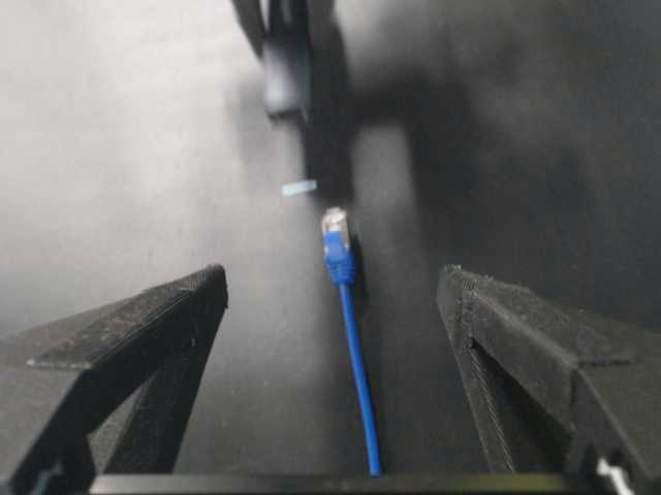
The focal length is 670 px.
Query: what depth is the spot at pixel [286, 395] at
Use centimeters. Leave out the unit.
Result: 31.6
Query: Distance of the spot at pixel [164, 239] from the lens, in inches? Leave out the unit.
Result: 14.1
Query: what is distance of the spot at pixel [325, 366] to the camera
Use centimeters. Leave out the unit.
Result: 31.8
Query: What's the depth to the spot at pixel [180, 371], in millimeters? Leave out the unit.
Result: 138
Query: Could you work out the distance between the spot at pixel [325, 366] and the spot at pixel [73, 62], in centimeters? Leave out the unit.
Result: 25.3
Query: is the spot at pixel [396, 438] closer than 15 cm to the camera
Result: nope
